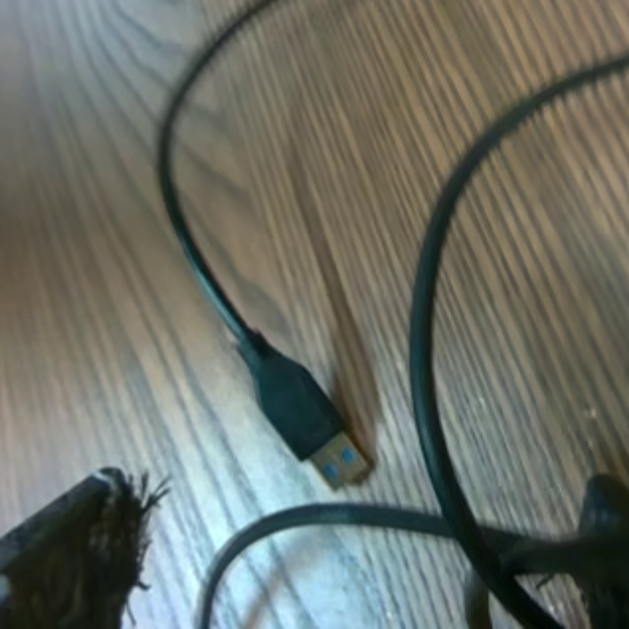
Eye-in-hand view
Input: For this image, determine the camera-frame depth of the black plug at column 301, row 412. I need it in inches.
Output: 7.1 in
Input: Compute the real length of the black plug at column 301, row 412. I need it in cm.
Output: 5.3 cm
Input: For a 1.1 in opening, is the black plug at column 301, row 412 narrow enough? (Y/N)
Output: Y
